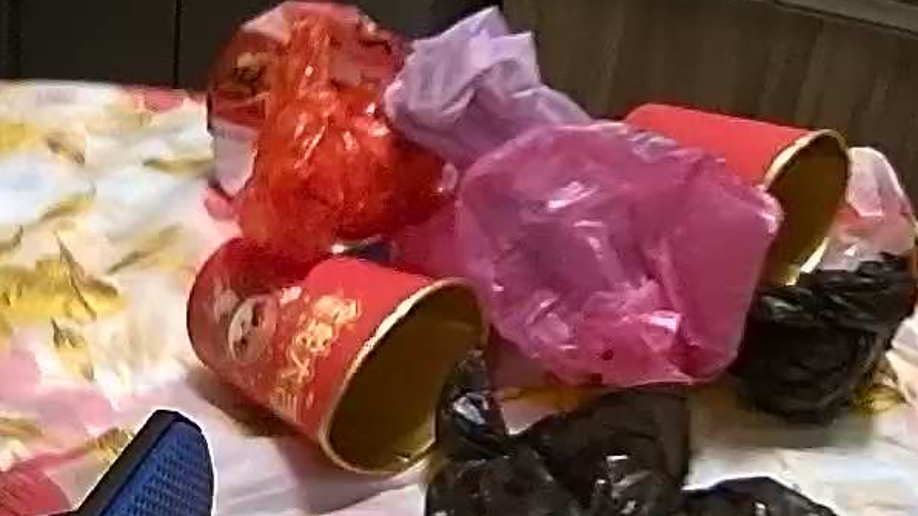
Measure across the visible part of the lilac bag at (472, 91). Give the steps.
Physical size ≈ 5.4 cm
Opposite edges: (392, 125), (537, 65)
Size in pixels = √((537 - 392)² + (125 - 65)²) = 157 px
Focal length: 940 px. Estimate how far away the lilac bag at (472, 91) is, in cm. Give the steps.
Distance from the camera = focal length · physical size / size in pixels = 940 · 5.4 / 157 = 32.3 cm
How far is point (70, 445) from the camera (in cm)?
24.8
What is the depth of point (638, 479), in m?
0.214
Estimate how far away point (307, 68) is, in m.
0.352
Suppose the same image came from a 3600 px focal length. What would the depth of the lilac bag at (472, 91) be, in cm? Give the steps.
Distance from the camera = focal length · physical size / size in pixels = 3600 · 5.4 / 157 = 123.8 cm
